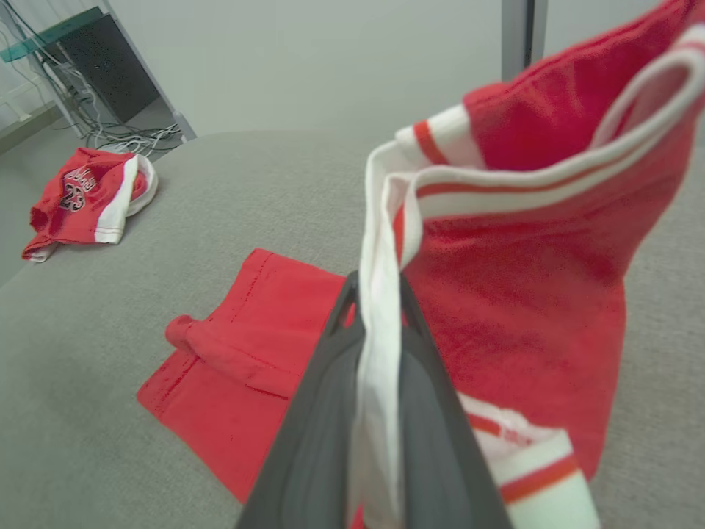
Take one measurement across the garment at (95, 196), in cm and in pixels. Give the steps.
True size ≈ 15.1 cm
Endpoints: (46, 259), (129, 154)
Size in the image = √((129 − 46)² + (259 − 154)²) = 134 px
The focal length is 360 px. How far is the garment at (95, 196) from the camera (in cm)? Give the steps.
Depth = focal length × true size ÷ size in the image = 360 × 15.1 ÷ 134 = 40.6 cm
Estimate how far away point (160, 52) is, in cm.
92.5
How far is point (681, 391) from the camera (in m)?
0.170
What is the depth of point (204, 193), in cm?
40.0
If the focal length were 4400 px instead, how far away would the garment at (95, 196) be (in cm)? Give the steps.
Depth = focal length × true size ÷ size in the image = 4400 × 15.1 ÷ 134 = 495.8 cm
